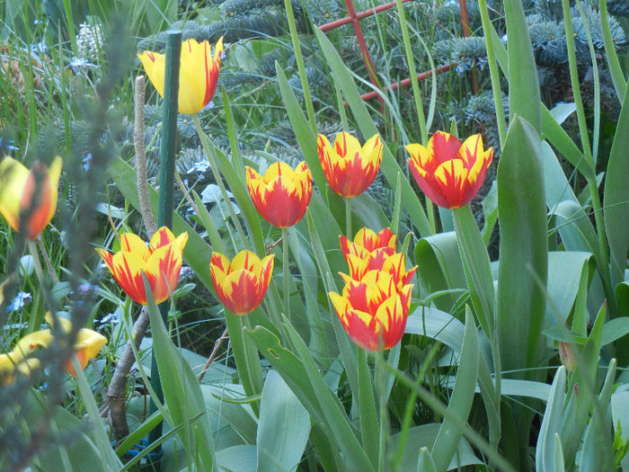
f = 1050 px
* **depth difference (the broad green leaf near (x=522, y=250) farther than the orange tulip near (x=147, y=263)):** 14.9 centimetres
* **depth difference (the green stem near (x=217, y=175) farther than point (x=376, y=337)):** 18.3 centimetres
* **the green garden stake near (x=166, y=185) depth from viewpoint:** 94.5 centimetres
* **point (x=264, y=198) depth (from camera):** 92.9 centimetres
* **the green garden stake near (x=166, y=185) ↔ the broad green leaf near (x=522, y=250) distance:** 33.7 centimetres
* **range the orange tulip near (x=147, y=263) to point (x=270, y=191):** 14.0 centimetres
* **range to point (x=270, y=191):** 92.6 centimetres
